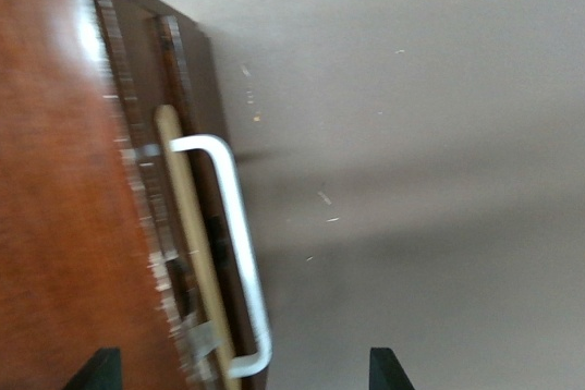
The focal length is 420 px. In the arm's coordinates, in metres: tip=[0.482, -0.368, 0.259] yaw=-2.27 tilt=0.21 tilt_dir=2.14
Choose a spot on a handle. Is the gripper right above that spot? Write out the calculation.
Handle: at (245, 365)
Where the gripper would land: (278, 185)
Error right in the picture: about -0.013 m
Error up in the picture: about -0.070 m
Picture right, in the arm's axes = (cos(yaw), sin(yaw)) = (cos(-2.27), sin(-2.27)) = (-0.644, -0.765)
Picture up, in the arm's axes = (-sin(yaw), cos(yaw)) = (0.765, -0.644)
Move = error right * picture right + error up * picture up = -0.013 * (-0.644, -0.765) + (-0.070) * (0.765, -0.644) = (-0.045, 0.055) m
Goal = tip + move = (0.482, -0.368) + (-0.045, 0.055) = (0.437, -0.313) m
Length of the move = sqrt((-0.045)^2 + 0.055^2) = 0.071 m
Lined up (within 0.02 m)? 0.071 >= 0.02, so no
